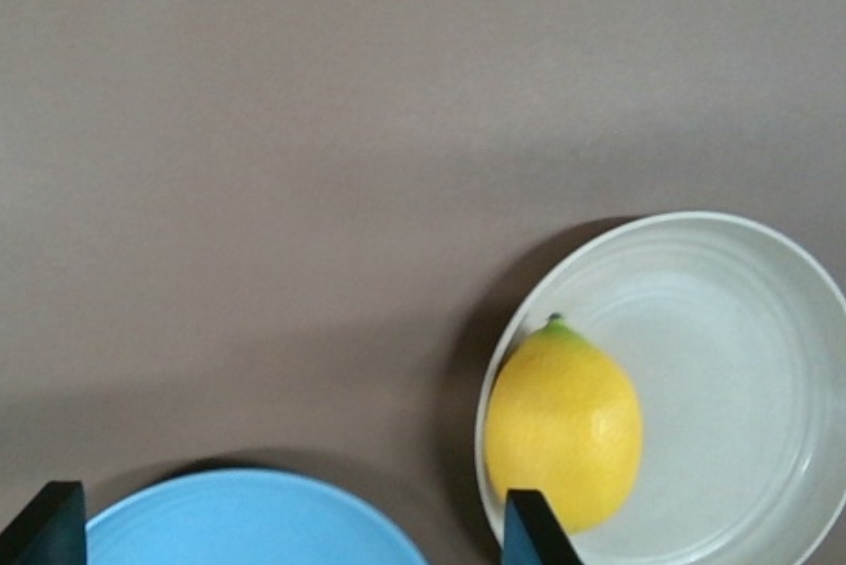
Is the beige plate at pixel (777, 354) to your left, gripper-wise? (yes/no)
no
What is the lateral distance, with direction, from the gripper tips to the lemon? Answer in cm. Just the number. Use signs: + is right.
9.9
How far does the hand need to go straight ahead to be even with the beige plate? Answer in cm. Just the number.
18.5
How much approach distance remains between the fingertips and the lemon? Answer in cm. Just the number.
11.5
